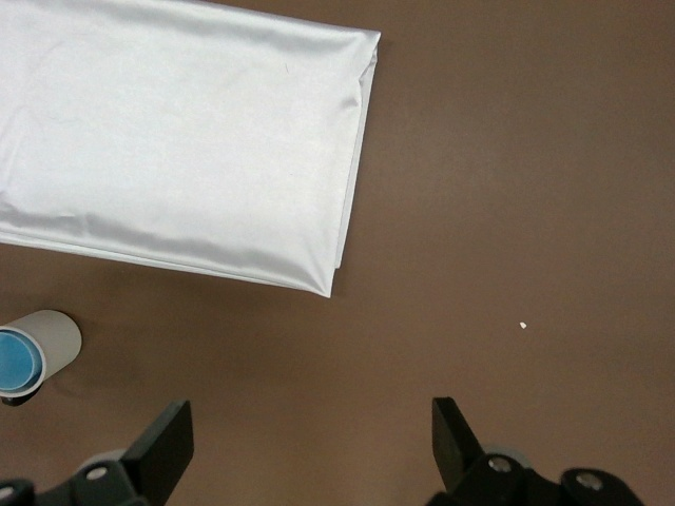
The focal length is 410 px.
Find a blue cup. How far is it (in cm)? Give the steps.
Location: (19, 353)
Edge pixels: (21, 334), (21, 388)
Apparent size = 388 - 334 = 54 px
True size ≈ 6.8 cm
Distance = focal length * true size / apparent size = 410 * 6.8 / 54 = 51.6 cm
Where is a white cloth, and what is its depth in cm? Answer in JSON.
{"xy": [179, 134], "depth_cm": 54.3}
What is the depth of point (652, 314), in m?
0.588
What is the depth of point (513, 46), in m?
0.529
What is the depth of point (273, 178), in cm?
55.1
